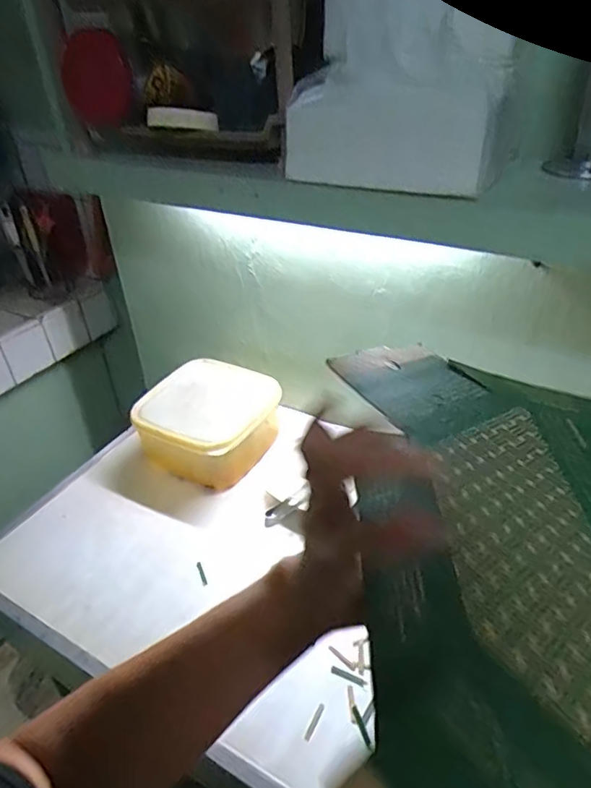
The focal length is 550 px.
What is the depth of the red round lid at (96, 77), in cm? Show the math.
Opposite edges: (96, 28), (96, 127)
Actual size ~ 13.8 cm
Size in pixels = 127 - 28 = 99 px
Distance from the camera = focal length * actual size / size in pixels = 550 * 13.8 / 99 = 76.7 cm
